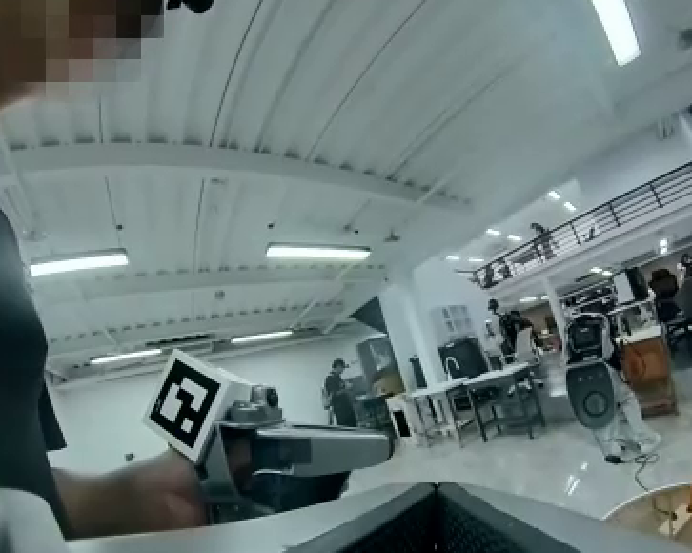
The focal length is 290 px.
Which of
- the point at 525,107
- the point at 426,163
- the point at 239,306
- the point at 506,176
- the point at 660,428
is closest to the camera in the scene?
the point at 660,428

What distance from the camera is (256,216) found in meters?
3.001

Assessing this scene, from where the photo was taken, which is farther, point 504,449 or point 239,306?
point 239,306

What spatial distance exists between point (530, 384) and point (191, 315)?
16.927 feet

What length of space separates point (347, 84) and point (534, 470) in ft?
10.401

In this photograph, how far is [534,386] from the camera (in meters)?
2.606

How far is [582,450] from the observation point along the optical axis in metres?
1.504

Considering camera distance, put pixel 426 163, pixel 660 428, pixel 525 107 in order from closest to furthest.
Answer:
pixel 660 428, pixel 525 107, pixel 426 163

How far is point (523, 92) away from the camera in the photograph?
192.8cm

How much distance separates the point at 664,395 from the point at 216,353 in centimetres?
635.7

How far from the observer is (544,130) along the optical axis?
2.332 meters

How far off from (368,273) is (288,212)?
78.50 inches

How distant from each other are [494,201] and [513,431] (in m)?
2.898

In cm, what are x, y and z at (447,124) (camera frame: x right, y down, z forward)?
(76.3, -130.4, 227.5)

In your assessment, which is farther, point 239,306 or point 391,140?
point 239,306

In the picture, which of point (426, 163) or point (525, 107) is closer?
point (525, 107)

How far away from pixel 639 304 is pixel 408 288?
3291 millimetres

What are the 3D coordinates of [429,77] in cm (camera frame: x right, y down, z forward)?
(48.2, -140.4, 183.6)

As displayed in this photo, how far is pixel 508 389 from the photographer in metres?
2.918

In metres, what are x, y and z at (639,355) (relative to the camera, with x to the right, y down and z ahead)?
(2.457, 0.558, 1.558)

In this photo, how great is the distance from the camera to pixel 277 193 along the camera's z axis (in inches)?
108.33

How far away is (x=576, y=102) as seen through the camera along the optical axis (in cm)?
194.6

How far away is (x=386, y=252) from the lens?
4.417 metres
